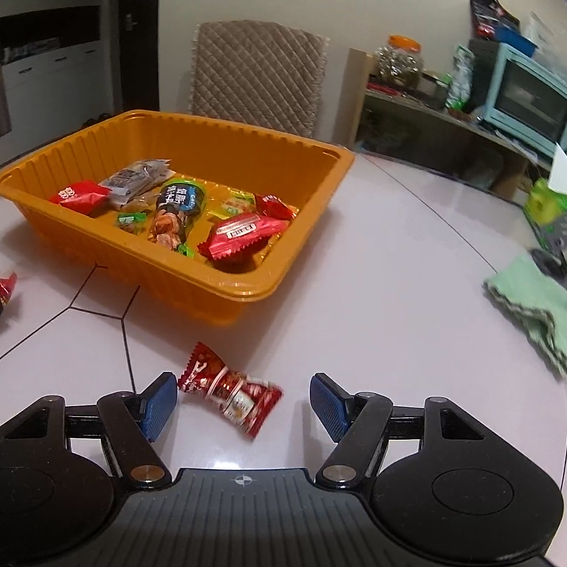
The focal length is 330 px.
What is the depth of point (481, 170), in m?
0.883
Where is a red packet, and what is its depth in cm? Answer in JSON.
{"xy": [244, 400], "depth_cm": 16.3}
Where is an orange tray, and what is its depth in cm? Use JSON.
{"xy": [211, 151], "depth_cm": 32.1}
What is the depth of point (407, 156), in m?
1.101
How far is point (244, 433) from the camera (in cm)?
16.5
